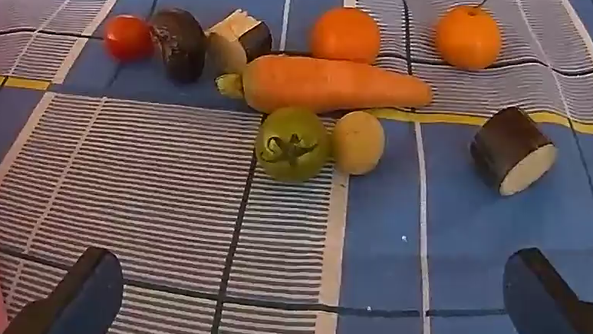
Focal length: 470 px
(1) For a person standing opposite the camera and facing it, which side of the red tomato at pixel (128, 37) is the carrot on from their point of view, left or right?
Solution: left
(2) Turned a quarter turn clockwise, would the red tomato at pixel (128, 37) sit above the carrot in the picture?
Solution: yes
